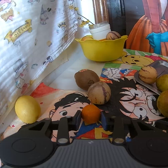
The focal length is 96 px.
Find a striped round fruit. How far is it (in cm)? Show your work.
Pixel: (99, 93)
Opposite edges: (95, 82), (103, 104)
Size in pixels = √((103 − 95)² + (104 − 82)²) = 23 px
Physical size ≈ 4.5 cm
Depth = focal length × physical size ÷ size in pixels = 96 × 4.5 ÷ 23 = 18.8 cm
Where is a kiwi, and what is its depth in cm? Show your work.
Pixel: (86, 78)
Opposite edges: (77, 85), (94, 71)
Size in pixels = √((94 − 77)² + (85 − 71)²) = 22 px
Physical size ≈ 5.2 cm
Depth = focal length × physical size ÷ size in pixels = 96 × 5.2 ÷ 22 = 22.7 cm
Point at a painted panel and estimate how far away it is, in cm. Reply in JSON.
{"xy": [158, 32], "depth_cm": 49.9}
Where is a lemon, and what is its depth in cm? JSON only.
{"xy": [27, 109], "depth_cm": 14.7}
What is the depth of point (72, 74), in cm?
32.0
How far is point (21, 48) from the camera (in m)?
0.130
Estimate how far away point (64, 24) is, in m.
0.252
